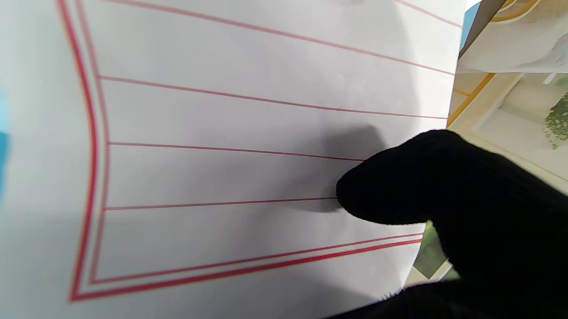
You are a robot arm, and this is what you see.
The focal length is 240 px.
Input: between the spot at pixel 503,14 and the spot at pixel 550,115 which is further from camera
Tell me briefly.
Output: Looks like the spot at pixel 503,14.
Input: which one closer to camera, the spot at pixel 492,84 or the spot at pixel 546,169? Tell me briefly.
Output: the spot at pixel 546,169
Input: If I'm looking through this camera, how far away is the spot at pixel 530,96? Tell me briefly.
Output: The spot at pixel 530,96 sits about 0.401m away.
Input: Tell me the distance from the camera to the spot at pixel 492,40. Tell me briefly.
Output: Somewhere near 0.449m.
